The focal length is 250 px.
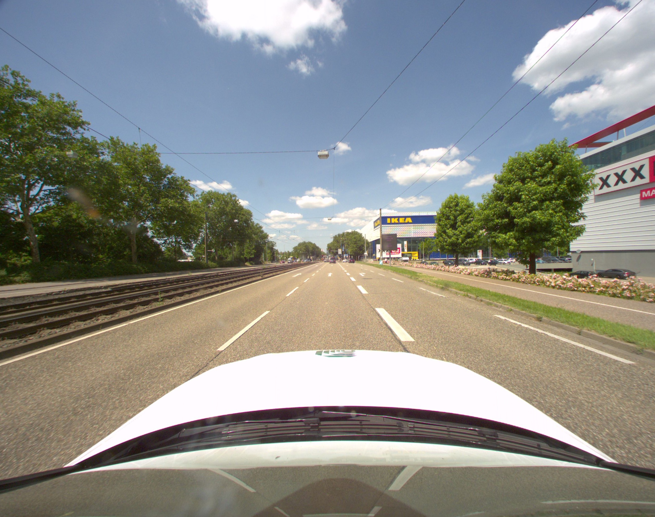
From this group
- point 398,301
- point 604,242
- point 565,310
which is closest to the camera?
point 565,310

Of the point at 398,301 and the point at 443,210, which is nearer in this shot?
the point at 398,301

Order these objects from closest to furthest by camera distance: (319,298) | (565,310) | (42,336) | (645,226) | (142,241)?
(42,336)
(565,310)
(319,298)
(142,241)
(645,226)

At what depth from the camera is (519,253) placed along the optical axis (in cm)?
1495

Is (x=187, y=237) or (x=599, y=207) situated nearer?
(x=187, y=237)

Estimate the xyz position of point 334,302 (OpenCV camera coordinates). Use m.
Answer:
(0.09, 1.53, 8.44)

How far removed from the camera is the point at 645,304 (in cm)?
687

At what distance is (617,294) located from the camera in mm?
8268

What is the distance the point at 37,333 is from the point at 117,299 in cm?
436

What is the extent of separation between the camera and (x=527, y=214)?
42.7 feet

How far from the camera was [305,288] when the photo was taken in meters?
12.5

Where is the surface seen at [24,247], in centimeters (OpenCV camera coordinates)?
(-2748, -88, 2191)

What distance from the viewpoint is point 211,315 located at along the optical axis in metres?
6.53

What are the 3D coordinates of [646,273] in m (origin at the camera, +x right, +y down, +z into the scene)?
(56.58, 2.92, 44.15)

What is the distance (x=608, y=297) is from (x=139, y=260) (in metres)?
42.5

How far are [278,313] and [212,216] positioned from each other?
51.2m

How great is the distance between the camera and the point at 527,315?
6269mm

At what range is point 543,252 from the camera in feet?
45.8

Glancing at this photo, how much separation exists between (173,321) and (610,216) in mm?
74793

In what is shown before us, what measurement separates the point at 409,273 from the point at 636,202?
56465mm

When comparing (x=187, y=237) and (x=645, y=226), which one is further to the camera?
(x=645, y=226)

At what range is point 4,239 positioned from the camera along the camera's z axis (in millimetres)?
18965

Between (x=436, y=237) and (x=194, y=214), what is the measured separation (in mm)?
30028
